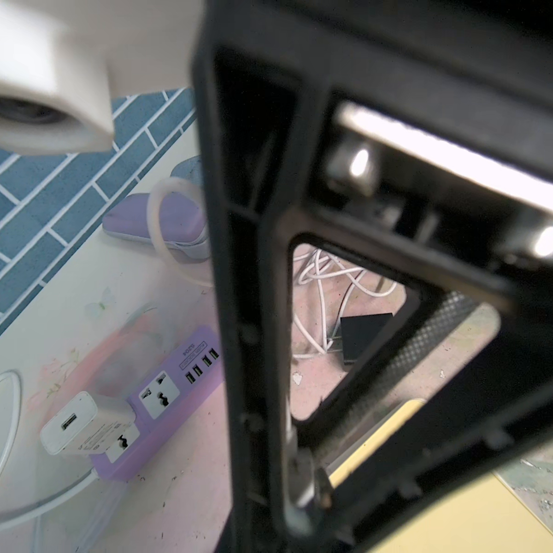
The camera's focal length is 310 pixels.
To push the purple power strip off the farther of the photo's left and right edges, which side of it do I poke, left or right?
left
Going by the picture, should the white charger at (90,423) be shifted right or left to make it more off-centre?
left
